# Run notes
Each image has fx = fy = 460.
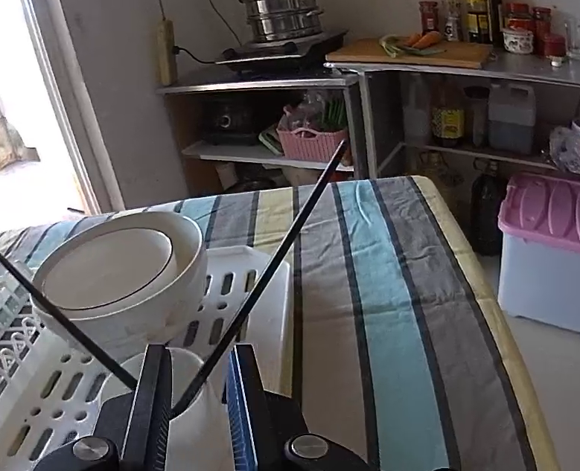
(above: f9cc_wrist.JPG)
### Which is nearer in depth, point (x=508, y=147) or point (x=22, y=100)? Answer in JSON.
{"estimate": "point (x=508, y=147)"}

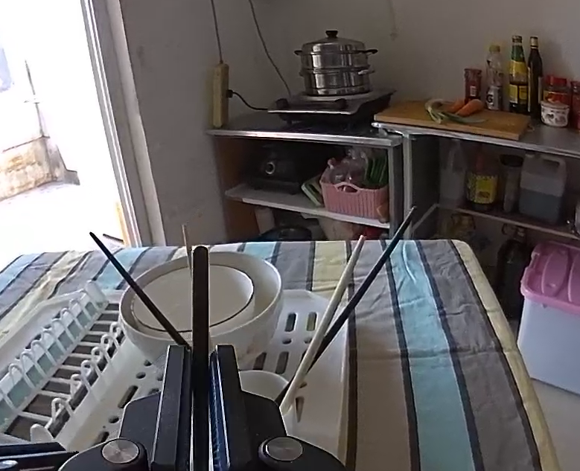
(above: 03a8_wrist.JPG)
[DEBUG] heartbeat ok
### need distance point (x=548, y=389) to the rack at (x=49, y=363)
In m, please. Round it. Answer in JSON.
{"estimate_m": 1.4}

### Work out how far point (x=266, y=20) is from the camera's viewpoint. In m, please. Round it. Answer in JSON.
{"estimate_m": 1.8}

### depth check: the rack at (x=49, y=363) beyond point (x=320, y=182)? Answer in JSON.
{"estimate": false}

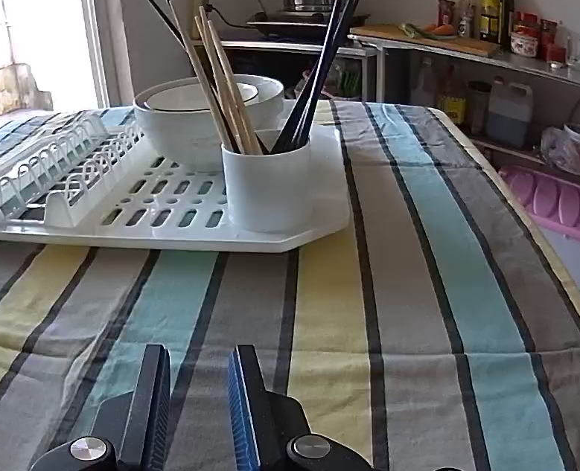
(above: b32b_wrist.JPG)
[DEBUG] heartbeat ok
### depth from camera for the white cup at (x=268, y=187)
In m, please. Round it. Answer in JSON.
{"estimate_m": 0.3}

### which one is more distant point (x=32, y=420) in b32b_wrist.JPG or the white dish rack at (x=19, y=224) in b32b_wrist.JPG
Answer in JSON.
{"estimate": "white dish rack at (x=19, y=224) in b32b_wrist.JPG"}

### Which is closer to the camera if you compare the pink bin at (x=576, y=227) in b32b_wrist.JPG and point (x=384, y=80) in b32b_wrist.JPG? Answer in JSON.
{"estimate": "pink bin at (x=576, y=227) in b32b_wrist.JPG"}

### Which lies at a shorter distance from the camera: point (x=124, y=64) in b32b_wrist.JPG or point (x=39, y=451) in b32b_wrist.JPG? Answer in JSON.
{"estimate": "point (x=39, y=451) in b32b_wrist.JPG"}

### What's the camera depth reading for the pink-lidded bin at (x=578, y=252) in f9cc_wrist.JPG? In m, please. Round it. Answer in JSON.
{"estimate_m": 1.0}

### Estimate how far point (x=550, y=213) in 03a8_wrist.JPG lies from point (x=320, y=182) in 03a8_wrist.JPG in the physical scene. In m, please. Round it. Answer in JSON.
{"estimate_m": 0.8}

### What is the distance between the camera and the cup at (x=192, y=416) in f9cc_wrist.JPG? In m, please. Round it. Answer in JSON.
{"estimate_m": 0.2}

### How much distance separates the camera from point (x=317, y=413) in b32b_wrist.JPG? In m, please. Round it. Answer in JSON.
{"estimate_m": 0.2}

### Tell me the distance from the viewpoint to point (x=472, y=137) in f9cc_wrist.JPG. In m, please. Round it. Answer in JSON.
{"estimate_m": 1.4}

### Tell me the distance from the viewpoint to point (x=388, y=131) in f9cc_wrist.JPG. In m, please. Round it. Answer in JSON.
{"estimate_m": 1.4}

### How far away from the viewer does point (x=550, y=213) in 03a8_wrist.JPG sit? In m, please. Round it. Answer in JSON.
{"estimate_m": 1.4}

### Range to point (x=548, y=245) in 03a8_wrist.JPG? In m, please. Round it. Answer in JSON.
{"estimate_m": 1.4}

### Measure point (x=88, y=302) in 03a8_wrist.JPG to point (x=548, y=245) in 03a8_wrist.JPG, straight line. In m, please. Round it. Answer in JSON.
{"estimate_m": 1.4}

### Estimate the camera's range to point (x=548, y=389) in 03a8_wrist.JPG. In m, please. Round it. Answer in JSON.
{"estimate_m": 1.2}

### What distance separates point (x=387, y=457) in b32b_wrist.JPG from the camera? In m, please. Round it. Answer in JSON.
{"estimate_m": 0.2}

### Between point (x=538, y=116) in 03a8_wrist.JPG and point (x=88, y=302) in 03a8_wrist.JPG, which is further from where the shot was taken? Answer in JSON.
{"estimate": "point (x=538, y=116) in 03a8_wrist.JPG"}

